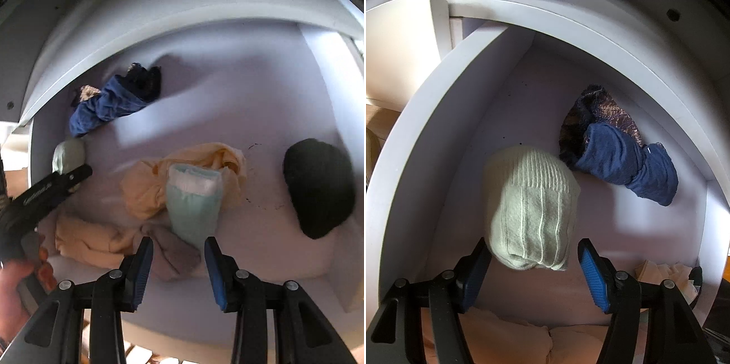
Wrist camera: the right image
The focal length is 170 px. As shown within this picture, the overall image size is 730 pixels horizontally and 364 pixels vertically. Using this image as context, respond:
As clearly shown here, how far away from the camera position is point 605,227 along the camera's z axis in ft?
0.49

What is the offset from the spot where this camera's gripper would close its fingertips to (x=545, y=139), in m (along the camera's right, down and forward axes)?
(0.008, -0.080, 0.018)

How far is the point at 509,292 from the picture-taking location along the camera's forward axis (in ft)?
0.36

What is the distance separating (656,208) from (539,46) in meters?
0.25

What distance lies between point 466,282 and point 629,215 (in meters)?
0.16

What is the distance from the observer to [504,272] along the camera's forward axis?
0.11 m

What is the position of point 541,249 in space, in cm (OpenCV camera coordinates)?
(-0.3, 3.5, 8.5)

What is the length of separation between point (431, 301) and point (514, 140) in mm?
125

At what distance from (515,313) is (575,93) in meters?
0.22

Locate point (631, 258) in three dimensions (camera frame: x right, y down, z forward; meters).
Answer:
(0.088, 0.077, 0.152)

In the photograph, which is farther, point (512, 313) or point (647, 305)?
point (512, 313)

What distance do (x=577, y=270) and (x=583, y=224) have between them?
40mm

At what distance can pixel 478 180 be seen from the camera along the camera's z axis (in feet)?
0.40

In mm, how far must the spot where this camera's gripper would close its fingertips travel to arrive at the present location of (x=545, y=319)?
75

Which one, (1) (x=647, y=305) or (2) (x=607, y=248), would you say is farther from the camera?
(2) (x=607, y=248)

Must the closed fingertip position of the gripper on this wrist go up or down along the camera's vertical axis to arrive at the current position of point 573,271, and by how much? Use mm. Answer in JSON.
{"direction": "down", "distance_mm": 31}

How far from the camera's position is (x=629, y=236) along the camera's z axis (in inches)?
6.12

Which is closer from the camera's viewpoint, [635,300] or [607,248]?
[635,300]

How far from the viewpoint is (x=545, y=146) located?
5.65 inches

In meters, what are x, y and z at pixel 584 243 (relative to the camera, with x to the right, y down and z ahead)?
(0.023, 0.037, 0.100)

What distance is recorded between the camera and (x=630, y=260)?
0.495ft

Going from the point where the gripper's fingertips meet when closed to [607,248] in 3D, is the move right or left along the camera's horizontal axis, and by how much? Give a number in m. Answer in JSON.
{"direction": "right", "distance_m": 0.066}

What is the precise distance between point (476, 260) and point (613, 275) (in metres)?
0.07

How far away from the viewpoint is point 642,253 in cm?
15.8

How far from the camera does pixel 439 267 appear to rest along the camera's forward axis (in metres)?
0.10
